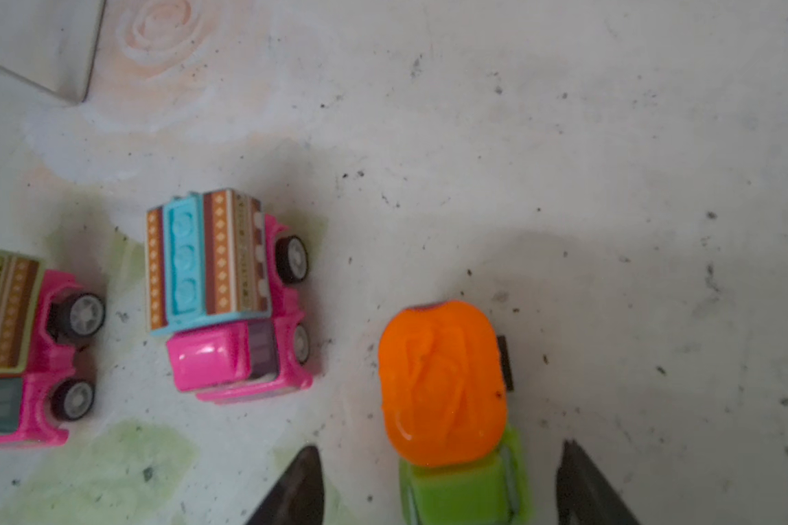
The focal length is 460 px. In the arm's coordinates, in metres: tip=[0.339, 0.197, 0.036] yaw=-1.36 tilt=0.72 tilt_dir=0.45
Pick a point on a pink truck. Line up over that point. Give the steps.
Pink truck: pixel (1, 322)
Going straight down, the gripper lands at: (435, 471)
Gap right in the image ≈ -0.115 m
Gap up in the image ≈ 0.029 m
Image right, in the arm's axes = (cos(yaw), sin(yaw)) = (cos(-1.36), sin(-1.36)) = (0.209, -0.978)
Image up, in the arm's axes = (-sin(yaw), cos(yaw)) = (0.978, 0.209)
Move = gap right × image right + gap up × image up = -0.115 × (0.209, -0.978) + 0.029 × (0.978, 0.209) = (0.004, 0.119) m
New position = tip + move = (0.339, 0.197) + (0.004, 0.119) = (0.343, 0.316) m
Length of the move = √(0.004² + 0.119²) = 0.119 m
Lined up before the move (within 0.02 m)? 0.119 ≥ 0.02, so no
